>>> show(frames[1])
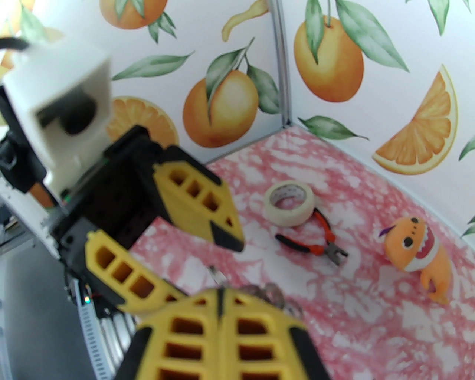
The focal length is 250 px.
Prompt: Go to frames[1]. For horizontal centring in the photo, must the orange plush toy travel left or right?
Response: Left

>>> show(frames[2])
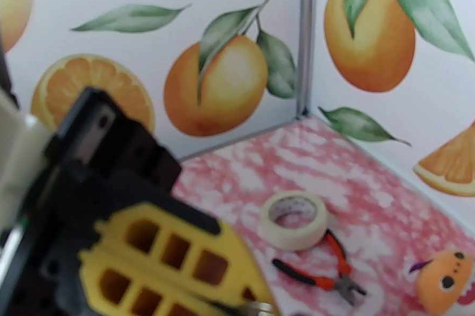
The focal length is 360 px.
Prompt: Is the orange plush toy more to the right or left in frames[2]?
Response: Right

